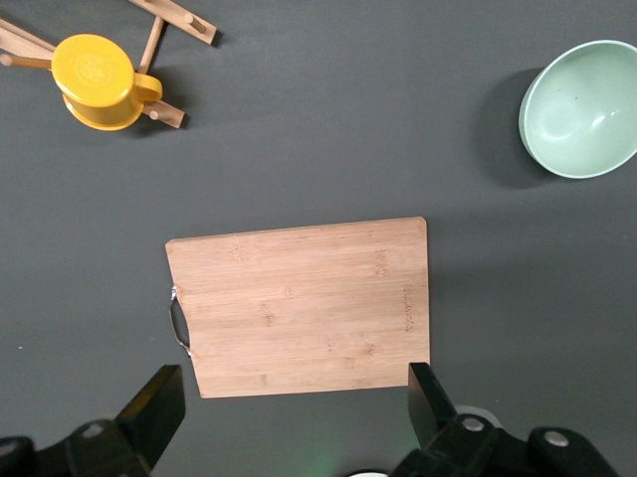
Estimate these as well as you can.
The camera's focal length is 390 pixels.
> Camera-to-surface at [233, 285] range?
20.0 inches.
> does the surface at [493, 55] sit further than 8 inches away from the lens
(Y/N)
Y.
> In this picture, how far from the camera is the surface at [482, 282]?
20.0 inches.
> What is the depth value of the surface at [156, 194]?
19.2 inches.
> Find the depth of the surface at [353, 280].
19.6 inches.
